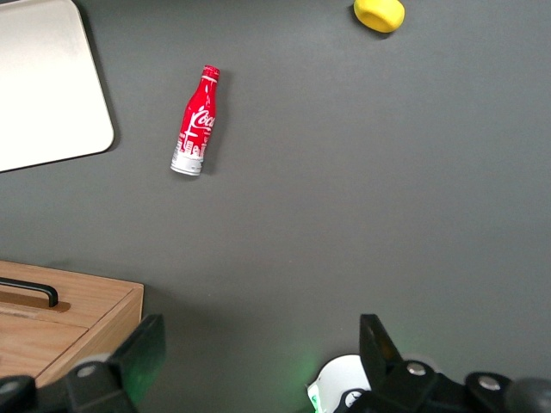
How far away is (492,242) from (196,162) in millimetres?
578

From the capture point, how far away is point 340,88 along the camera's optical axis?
23.07 inches

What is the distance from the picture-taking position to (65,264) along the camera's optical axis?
65.8 cm

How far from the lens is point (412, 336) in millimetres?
679

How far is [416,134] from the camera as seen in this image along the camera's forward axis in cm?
59.9

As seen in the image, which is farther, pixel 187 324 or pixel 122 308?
pixel 187 324

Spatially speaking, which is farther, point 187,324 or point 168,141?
point 187,324

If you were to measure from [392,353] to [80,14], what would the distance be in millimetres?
711

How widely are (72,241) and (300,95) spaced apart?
20.57 inches

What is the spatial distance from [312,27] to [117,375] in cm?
59.8

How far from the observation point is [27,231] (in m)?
0.646

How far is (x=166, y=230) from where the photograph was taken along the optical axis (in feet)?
2.102

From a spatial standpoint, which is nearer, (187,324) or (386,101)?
(386,101)

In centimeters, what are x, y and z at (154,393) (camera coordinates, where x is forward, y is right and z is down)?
(71.2, -27.1, 40.5)

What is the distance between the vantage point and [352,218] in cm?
63.2

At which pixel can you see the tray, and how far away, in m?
(48, 87), 0.592 m

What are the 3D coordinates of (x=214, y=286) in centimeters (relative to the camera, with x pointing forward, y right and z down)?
(66.2, -12.9, 16.0)

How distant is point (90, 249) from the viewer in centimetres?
65.1
